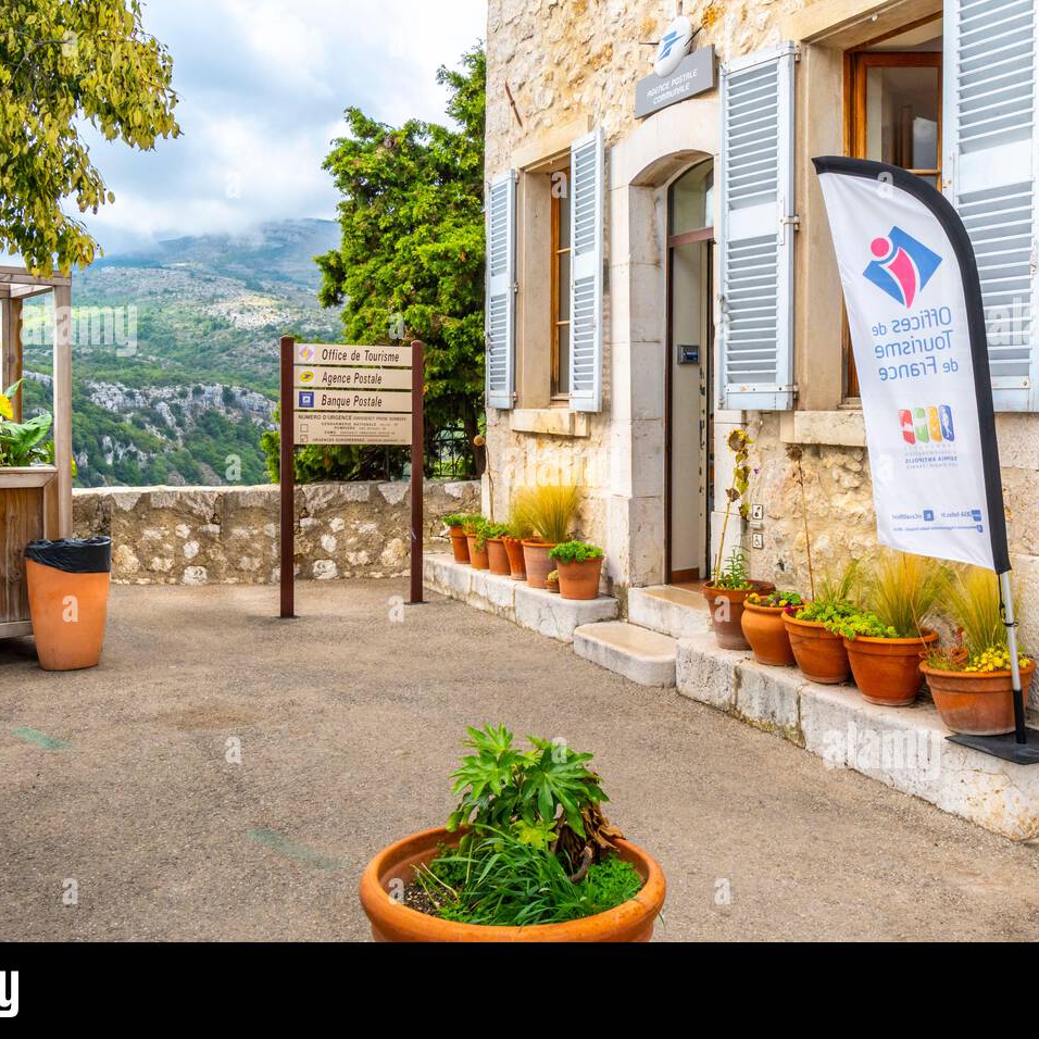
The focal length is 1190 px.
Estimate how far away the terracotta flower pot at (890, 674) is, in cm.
447.3
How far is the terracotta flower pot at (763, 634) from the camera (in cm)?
516.8
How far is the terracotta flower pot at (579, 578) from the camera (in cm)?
715.2
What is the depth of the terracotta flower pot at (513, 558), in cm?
791.0
